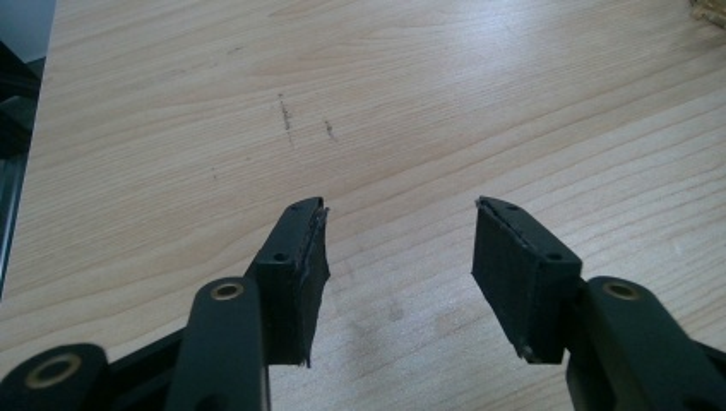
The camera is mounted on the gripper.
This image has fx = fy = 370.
Q: Which of the point at 471,81 and the point at 76,50 is at the front, depth-wise?
A: point at 471,81
Q: I need to know which of the point at 197,67 and the point at 396,141 is farther from the camera.
A: point at 197,67
Q: camera to the point at 365,120 distance pls
Answer in metres. Number only.
A: 0.197
